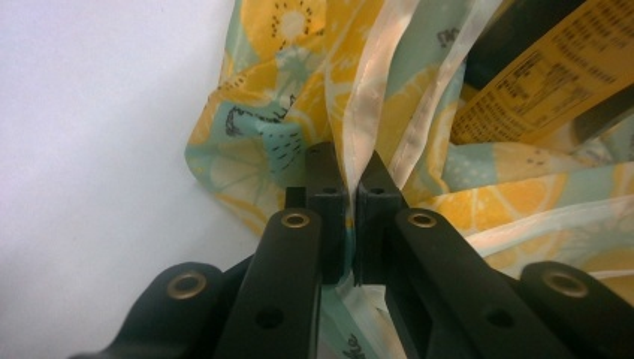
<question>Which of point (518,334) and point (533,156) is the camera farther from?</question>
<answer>Point (533,156).</answer>
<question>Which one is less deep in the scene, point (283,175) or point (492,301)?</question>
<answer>Point (492,301).</answer>
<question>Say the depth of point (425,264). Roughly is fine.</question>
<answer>6 cm.</answer>
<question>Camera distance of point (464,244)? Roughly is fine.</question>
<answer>7 cm.</answer>
